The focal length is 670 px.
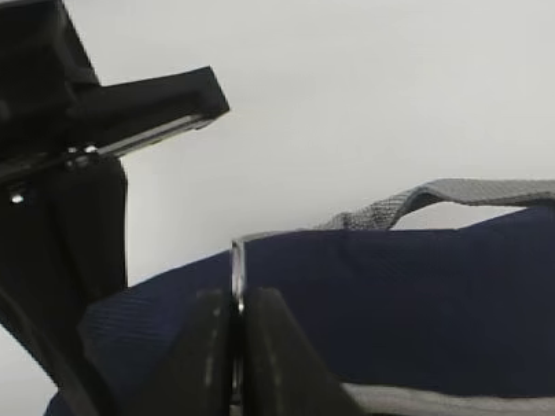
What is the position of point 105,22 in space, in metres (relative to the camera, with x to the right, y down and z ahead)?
(-0.134, -0.144, 0.514)

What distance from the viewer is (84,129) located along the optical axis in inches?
7.70

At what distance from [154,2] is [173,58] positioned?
0.199 ft

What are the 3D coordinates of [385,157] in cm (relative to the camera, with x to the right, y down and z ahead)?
(7.4, -3.5, 46.8)

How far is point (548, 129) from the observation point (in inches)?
19.18

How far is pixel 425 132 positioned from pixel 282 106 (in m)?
0.10

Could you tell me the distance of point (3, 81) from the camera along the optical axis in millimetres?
170

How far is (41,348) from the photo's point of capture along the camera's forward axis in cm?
18.4

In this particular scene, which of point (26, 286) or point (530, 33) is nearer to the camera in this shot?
point (26, 286)

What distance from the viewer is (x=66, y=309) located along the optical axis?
187 mm

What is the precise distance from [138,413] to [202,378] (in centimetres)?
1.0

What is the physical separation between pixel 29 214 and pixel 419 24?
1.374 feet

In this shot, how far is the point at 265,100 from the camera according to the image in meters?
0.49

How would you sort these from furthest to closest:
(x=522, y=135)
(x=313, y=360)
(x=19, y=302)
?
(x=522, y=135), (x=19, y=302), (x=313, y=360)

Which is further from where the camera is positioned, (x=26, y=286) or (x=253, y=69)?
(x=253, y=69)

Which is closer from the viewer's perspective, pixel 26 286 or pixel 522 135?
pixel 26 286

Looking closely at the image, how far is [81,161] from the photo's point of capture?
194 millimetres

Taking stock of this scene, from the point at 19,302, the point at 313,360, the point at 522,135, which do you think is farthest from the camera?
the point at 522,135

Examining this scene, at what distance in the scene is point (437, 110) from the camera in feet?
1.61

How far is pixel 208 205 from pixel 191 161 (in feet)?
0.12

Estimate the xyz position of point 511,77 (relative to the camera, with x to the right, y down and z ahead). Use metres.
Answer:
(0.173, -0.097, 0.510)

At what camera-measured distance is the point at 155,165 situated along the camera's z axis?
1.486 ft
